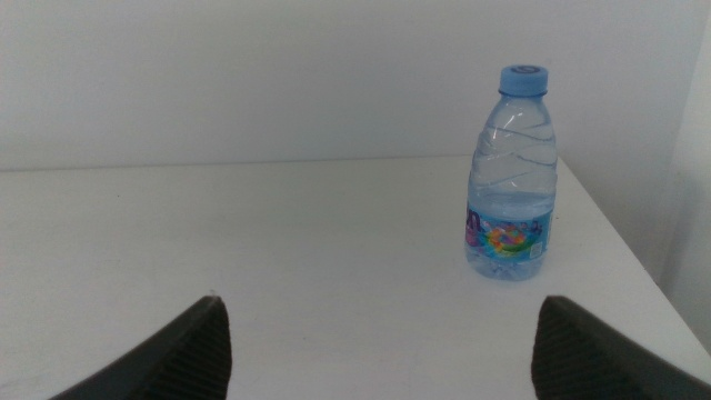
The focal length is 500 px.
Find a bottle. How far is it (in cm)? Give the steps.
Position in the image: (514, 160)
Edge pixels: (503, 279), (523, 66)
Size in pixels = sqrt((523 - 503)**2 + (279 - 66)**2) = 214 px
Real size ~ 16.5 cm
Distance = focal length * real size / size in pixels = 500 * 16.5 / 214 = 38.6 cm
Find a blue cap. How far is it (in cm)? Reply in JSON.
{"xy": [524, 78], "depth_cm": 33.1}
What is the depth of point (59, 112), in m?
0.64
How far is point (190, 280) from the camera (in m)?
0.43
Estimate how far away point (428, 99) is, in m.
0.61
